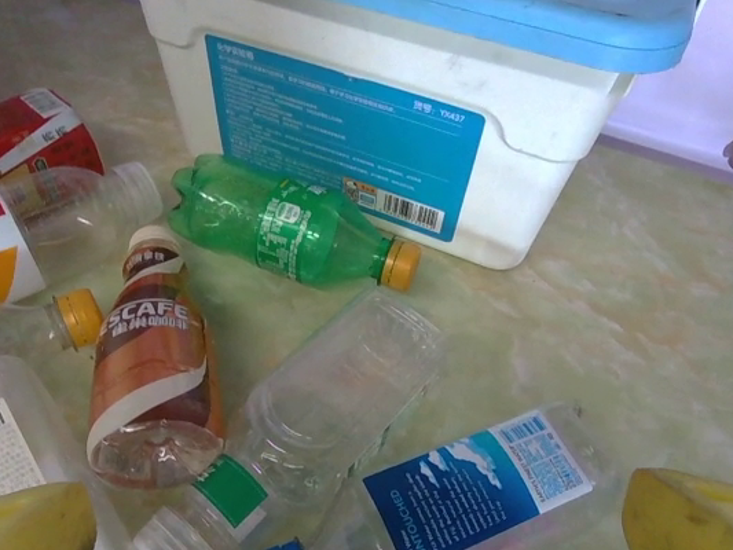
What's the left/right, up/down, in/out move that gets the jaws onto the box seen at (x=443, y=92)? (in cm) Right: 4.9 cm, up: 4.9 cm, forward: 23.4 cm
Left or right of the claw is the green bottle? Left
